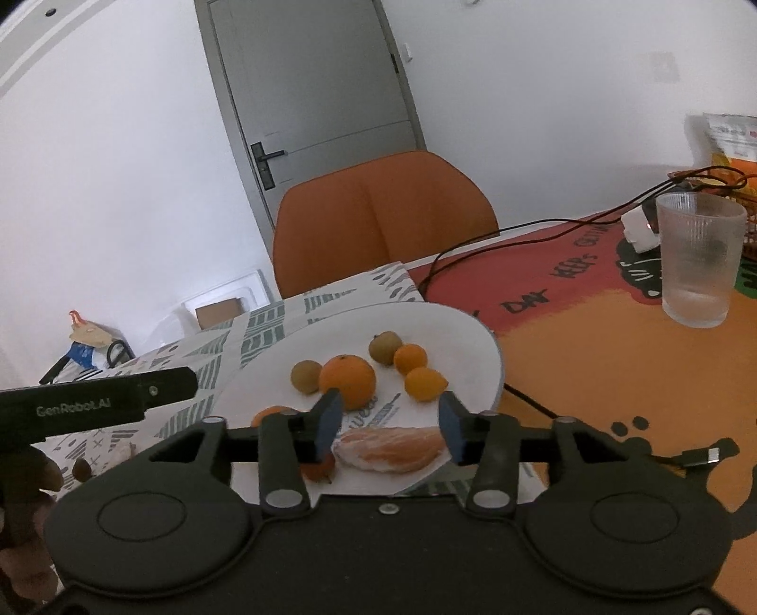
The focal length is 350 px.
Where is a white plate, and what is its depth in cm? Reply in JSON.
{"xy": [461, 347], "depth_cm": 24.0}
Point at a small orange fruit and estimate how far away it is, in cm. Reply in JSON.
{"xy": [350, 374], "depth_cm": 23.7}
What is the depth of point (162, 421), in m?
0.297
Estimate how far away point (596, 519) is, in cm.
4.5
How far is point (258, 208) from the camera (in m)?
1.543
